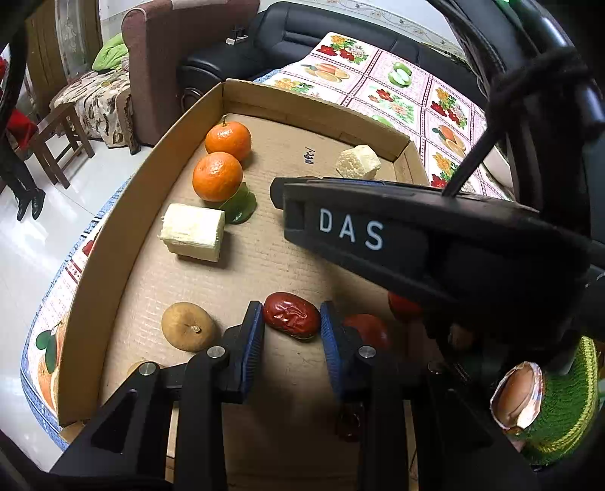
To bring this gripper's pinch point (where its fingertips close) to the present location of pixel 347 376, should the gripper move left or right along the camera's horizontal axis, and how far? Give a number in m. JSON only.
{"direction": "right", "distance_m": 0.020}

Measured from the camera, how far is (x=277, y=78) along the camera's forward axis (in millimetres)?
280

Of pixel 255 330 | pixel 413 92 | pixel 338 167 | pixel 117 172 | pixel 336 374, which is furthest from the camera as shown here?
pixel 117 172

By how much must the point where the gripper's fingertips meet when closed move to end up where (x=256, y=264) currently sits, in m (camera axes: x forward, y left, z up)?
(0.013, 0.021, 0.024)

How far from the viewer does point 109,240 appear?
0.336 feet

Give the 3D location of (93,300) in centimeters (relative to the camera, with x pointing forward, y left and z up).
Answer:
(9.1, 10.7, -2.8)

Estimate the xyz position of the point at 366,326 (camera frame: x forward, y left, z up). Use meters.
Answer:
(0.113, -0.040, -0.041)

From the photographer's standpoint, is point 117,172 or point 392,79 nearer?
point 392,79

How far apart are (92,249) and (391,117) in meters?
0.372

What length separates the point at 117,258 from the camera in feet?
0.363

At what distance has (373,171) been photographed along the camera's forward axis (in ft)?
0.603

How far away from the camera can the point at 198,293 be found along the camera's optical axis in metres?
0.128

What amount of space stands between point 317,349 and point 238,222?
0.095 metres

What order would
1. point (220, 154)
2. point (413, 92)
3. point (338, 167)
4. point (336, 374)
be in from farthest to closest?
point (413, 92) > point (338, 167) > point (220, 154) > point (336, 374)

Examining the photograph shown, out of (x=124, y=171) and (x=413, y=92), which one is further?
(x=124, y=171)

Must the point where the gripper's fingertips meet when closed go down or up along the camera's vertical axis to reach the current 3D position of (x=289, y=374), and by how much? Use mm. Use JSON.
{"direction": "down", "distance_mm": 37}

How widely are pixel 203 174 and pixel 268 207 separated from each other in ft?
0.171

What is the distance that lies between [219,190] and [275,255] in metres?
0.055

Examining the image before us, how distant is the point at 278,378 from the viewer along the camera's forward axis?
4.54 inches

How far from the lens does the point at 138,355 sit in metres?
0.103

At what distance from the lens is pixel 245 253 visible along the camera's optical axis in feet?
0.478

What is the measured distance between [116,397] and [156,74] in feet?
4.305

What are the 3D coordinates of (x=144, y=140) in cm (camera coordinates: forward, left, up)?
(114.4, 92.5, 67.8)

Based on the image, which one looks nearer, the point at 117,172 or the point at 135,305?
the point at 135,305

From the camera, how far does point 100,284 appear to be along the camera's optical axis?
96 mm

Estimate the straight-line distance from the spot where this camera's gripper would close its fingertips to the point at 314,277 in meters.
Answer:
0.028

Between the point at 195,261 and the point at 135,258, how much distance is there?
4.3 centimetres
